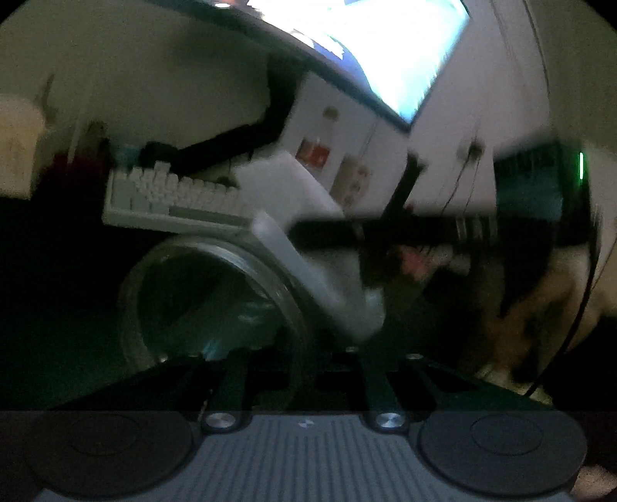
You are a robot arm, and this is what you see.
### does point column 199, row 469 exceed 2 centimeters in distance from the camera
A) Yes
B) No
A) Yes

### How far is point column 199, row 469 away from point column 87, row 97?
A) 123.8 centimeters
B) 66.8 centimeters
B) 66.8 centimeters

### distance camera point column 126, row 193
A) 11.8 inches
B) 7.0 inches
A) 11.8 inches

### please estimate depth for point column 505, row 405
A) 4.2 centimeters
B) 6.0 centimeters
B) 6.0 centimeters

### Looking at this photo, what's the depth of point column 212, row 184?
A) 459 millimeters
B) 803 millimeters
A) 459 millimeters

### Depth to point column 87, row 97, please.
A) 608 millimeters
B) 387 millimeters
B) 387 millimeters

